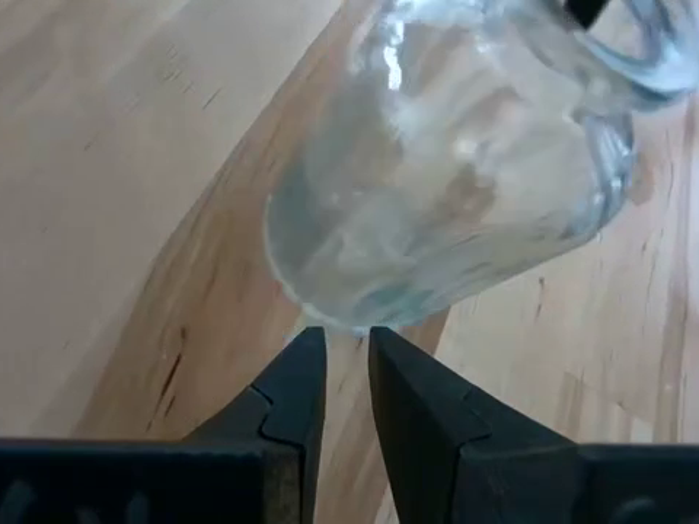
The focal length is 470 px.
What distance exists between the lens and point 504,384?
0.158 meters

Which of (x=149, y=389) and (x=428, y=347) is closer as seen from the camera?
(x=149, y=389)

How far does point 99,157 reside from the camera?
130 mm

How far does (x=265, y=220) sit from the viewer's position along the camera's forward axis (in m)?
0.145

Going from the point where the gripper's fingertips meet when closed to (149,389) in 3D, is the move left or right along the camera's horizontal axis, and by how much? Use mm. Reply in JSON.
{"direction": "left", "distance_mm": 51}

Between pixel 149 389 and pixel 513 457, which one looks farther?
pixel 149 389

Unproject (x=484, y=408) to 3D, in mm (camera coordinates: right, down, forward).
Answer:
(19, 21, 69)

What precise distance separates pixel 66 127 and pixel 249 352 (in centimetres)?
8.4

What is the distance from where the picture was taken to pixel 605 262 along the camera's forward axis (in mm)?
197

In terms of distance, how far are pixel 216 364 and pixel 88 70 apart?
0.098 meters

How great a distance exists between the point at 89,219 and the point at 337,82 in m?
0.101

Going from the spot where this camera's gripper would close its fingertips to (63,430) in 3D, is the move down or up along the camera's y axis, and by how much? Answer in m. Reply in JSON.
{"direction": "down", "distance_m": 0.020}

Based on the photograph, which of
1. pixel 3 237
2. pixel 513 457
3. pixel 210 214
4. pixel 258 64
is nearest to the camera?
pixel 513 457

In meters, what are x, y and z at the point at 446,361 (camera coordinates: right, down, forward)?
(0.030, 0.032, 0.152)

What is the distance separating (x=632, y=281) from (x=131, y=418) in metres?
0.192

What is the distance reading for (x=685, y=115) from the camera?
26.1 centimetres

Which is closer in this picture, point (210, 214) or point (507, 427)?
point (507, 427)

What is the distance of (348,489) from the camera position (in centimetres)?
12.6

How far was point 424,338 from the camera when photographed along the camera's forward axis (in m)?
0.152

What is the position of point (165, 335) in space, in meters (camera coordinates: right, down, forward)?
(-0.049, 0.020, 0.121)

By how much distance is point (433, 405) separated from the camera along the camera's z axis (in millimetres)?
70

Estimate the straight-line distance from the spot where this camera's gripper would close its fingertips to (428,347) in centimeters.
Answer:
4.9

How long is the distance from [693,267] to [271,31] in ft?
0.670

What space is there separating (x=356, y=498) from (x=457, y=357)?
5.4 centimetres

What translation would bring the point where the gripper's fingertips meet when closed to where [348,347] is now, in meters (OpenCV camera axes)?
(-0.001, 0.005, 0.031)

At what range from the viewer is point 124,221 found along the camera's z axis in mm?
127

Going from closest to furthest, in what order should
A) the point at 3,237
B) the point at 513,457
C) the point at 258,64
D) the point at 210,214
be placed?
the point at 513,457, the point at 3,237, the point at 210,214, the point at 258,64
